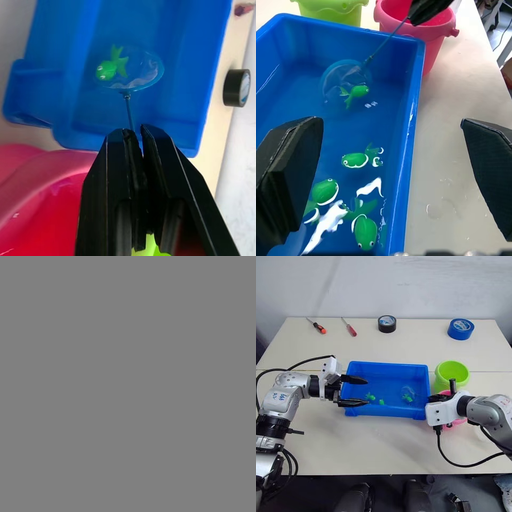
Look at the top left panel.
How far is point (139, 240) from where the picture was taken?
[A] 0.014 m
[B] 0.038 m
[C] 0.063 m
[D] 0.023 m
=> [C]
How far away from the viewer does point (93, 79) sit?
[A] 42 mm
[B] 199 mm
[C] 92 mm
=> [B]
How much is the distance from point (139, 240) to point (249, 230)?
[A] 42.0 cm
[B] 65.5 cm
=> [B]
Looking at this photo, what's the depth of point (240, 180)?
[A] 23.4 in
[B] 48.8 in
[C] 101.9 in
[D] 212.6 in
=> [A]
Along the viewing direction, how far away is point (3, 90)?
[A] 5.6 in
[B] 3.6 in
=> [A]
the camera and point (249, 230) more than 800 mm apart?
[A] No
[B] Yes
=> [A]
